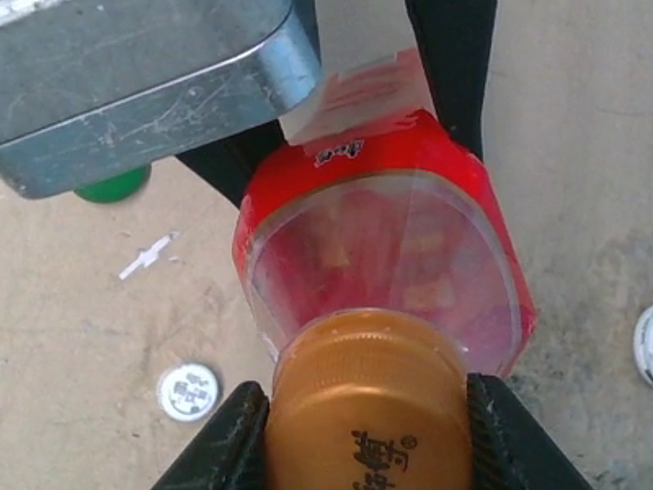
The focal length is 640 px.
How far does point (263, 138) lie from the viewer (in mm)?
148

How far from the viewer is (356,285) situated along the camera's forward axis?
0.112 m

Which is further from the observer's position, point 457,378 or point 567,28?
point 567,28

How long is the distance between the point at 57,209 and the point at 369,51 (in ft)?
0.688

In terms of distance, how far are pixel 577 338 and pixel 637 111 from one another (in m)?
0.193

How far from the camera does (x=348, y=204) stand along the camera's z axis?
0.119 metres

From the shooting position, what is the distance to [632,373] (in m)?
0.474

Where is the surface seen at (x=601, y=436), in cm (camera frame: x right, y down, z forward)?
(19.8, 13.7, 45.8)

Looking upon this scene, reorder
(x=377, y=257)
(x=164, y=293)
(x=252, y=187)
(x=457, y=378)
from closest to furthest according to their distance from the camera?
(x=457, y=378) < (x=377, y=257) < (x=252, y=187) < (x=164, y=293)

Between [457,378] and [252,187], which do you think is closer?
[457,378]

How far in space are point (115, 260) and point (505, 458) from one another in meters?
0.300

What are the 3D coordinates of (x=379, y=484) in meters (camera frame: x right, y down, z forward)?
(0.007, 0.030, 0.083)

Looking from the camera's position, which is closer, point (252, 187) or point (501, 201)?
point (252, 187)

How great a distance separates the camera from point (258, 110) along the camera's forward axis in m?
0.070

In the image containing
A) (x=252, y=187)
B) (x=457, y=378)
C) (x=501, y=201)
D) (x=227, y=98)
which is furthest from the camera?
(x=501, y=201)

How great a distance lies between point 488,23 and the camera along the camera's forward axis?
4.72 inches

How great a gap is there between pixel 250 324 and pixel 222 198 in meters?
0.072

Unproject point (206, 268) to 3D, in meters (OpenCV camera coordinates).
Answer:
(-0.065, 0.012, 0.357)

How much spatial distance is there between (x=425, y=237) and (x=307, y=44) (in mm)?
55

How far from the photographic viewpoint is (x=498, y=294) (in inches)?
4.90

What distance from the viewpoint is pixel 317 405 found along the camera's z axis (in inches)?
3.17

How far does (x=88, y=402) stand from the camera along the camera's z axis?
13.03 inches

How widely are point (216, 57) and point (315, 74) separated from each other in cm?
1.2
